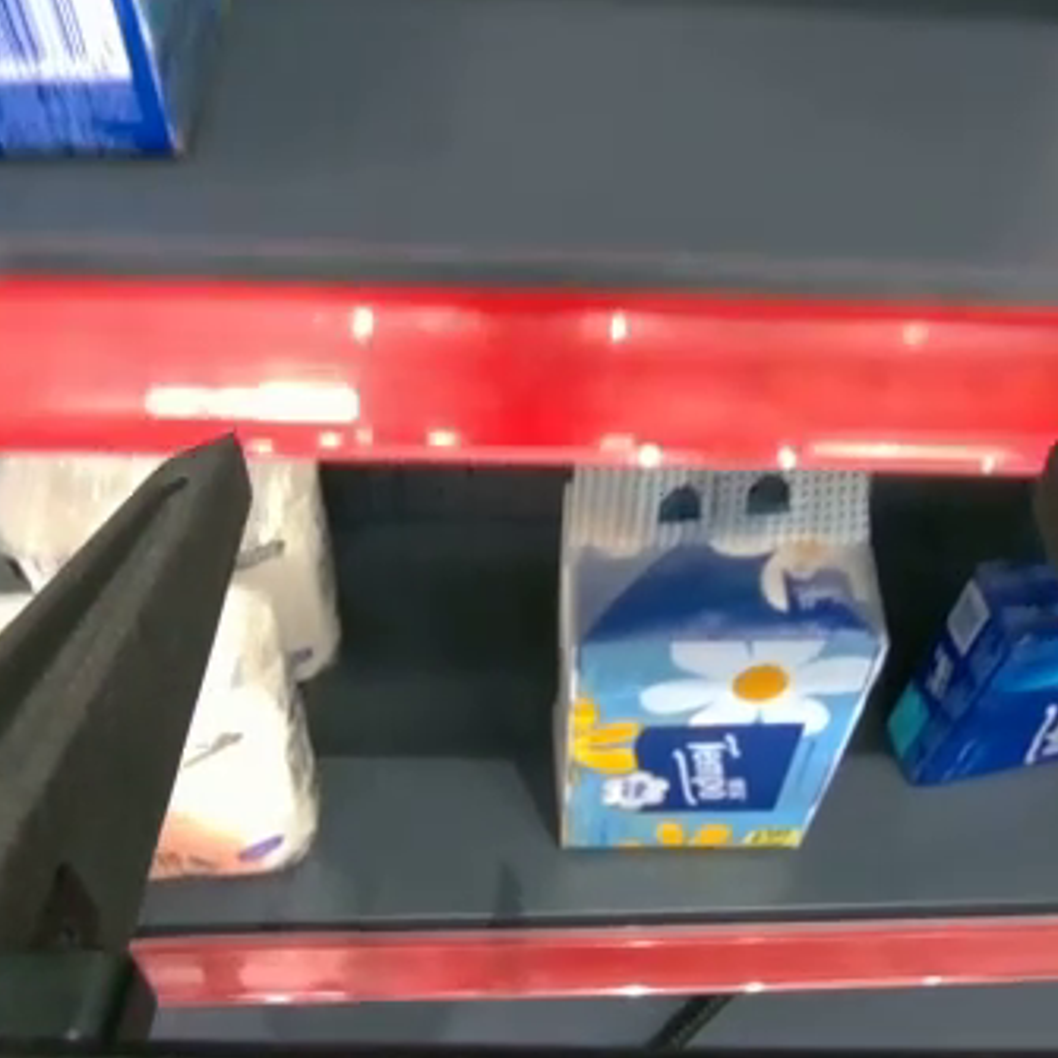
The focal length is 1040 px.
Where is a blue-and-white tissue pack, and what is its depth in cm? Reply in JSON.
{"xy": [721, 576], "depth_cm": 45.5}
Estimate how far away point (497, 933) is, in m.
0.554
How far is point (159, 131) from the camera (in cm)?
25.5
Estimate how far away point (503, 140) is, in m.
0.275
